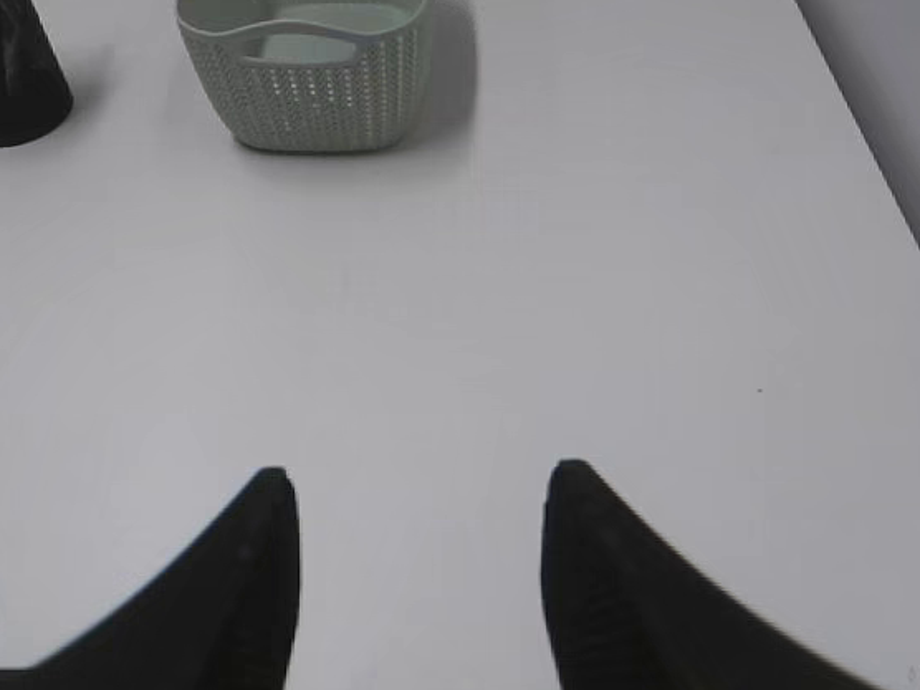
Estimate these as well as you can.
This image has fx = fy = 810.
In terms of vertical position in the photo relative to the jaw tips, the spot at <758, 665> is further down.
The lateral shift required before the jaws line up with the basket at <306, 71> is 5.9 cm to the left.
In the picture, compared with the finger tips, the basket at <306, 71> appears higher.
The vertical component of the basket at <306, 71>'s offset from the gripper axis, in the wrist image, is 3.0 cm up.
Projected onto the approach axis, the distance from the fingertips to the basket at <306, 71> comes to 38.5 cm.
